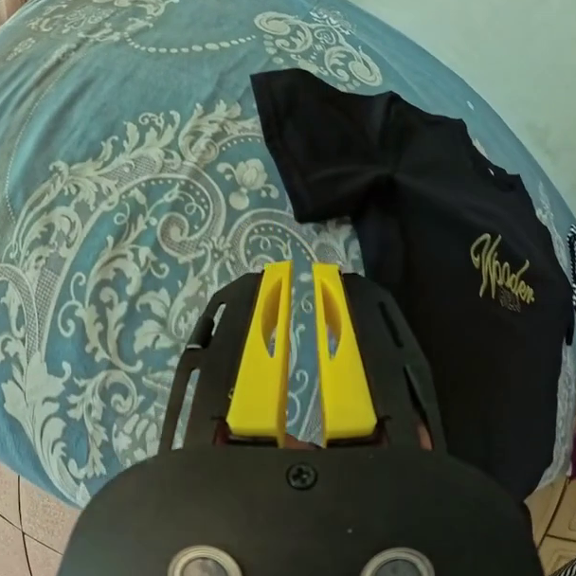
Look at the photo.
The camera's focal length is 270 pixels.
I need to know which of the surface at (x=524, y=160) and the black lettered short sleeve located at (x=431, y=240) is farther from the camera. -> the surface at (x=524, y=160)
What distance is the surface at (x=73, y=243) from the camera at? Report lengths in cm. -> 17.9 centimetres
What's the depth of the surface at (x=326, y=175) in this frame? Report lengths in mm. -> 263 millimetres
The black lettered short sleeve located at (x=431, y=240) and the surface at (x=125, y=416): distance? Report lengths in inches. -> 14.5 inches
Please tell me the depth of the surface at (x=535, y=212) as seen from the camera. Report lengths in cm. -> 44.7 centimetres
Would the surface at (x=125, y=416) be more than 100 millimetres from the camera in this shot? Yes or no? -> yes
